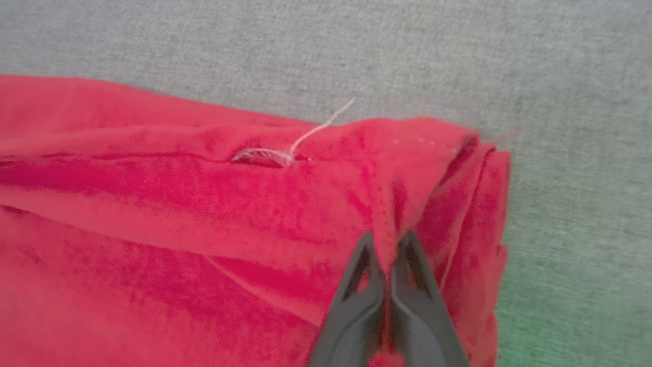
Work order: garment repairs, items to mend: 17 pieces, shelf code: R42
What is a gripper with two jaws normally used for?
It is normally used for grasping and moving objects.
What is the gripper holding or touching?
The gripper is pinching a fold of red fabric between its dark jaws.
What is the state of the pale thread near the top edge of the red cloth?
Loose and sticking out
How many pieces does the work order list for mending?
The work order lists 17 pieces for mending.
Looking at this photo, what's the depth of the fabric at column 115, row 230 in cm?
About 16.2 cm from the camera.
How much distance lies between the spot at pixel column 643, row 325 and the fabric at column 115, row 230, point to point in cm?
Somewhere around 19.2 cm.
